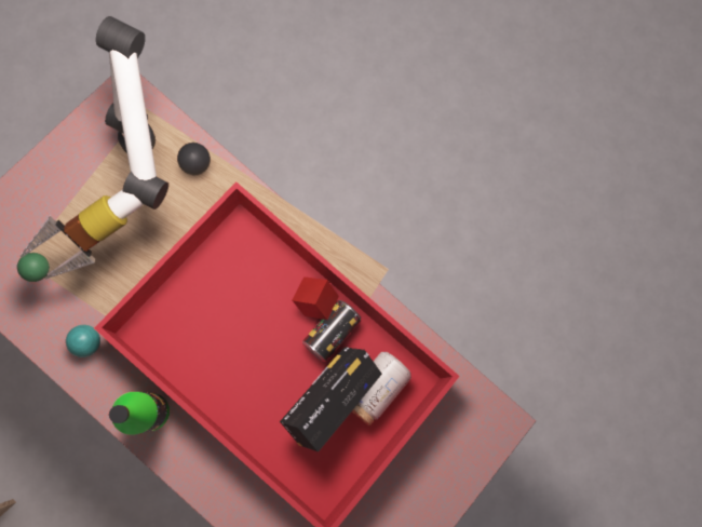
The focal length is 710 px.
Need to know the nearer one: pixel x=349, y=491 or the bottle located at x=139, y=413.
bottle located at x=139, y=413
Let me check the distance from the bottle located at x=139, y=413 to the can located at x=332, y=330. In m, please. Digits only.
0.41
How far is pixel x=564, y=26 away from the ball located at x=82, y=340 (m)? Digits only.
1.93
